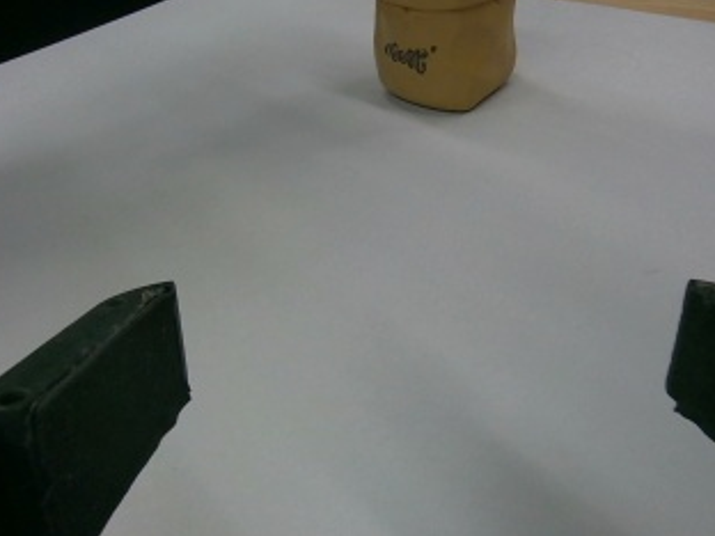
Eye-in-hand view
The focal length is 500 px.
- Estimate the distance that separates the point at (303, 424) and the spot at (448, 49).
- approx. 20.4 cm
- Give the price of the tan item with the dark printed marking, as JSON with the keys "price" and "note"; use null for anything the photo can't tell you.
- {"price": null, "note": "The photo doesn't show what it cost, so I can't tell."}
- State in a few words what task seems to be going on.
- Possibly reaching for an object on the table
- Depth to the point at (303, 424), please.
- approx. 16.7 cm
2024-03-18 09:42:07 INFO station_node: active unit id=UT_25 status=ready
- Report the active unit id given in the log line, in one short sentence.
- The active unit id is UT_25.
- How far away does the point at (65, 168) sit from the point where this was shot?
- approx. 32.8 cm
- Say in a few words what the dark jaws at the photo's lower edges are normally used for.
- Gripping and holding objects
